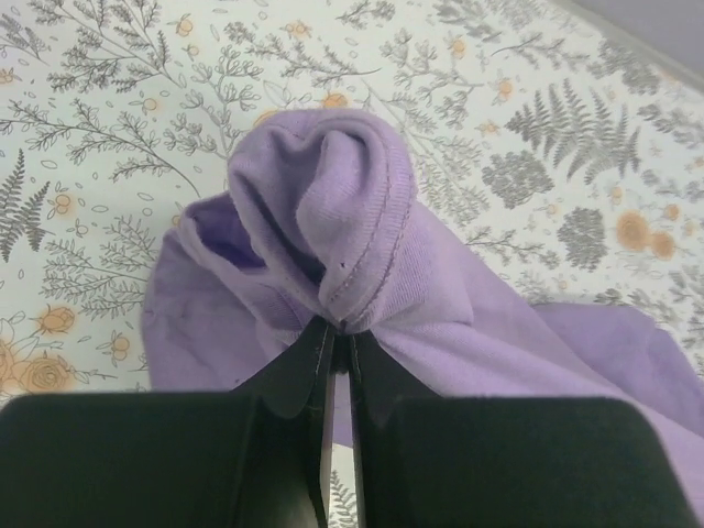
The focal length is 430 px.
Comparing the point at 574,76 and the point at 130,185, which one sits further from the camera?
the point at 574,76

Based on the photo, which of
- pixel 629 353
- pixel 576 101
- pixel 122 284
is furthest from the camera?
pixel 576 101

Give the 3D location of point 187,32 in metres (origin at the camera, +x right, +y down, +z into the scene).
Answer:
(-0.120, -0.182, 0.330)

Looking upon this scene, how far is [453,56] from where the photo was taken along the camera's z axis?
15.24 inches

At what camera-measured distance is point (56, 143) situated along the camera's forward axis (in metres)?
0.303

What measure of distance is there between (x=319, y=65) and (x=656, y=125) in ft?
1.171

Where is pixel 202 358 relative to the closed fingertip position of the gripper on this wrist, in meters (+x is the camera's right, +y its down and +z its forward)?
(-0.092, 0.042, 0.137)

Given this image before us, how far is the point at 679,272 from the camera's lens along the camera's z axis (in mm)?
440

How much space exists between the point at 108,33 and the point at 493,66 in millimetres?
324

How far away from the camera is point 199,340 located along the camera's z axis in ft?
0.943

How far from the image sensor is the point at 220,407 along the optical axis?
0.037 meters

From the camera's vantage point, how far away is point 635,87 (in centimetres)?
43.9

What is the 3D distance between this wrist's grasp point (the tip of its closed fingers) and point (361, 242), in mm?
43

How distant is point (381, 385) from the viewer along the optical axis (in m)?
0.082

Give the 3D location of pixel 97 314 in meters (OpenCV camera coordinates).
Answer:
(-0.174, 0.033, 0.303)

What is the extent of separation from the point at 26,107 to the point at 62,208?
0.075m

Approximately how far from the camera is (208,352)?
0.286 m

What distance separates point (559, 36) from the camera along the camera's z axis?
41.8 cm

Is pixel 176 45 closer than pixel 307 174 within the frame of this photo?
No

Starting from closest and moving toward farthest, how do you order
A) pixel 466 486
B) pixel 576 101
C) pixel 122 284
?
pixel 466 486 < pixel 122 284 < pixel 576 101

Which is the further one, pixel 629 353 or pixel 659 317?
pixel 659 317

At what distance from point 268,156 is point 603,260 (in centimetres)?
39.6

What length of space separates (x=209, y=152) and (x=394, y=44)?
18.6 cm

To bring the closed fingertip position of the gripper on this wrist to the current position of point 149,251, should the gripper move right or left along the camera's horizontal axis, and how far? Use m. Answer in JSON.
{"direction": "left", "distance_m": 0.141}

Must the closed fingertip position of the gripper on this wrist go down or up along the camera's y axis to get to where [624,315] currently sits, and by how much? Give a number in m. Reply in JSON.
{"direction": "down", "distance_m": 0.026}

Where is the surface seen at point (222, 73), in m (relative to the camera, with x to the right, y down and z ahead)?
(-0.094, -0.152, 0.335)

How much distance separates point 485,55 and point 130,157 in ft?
1.053
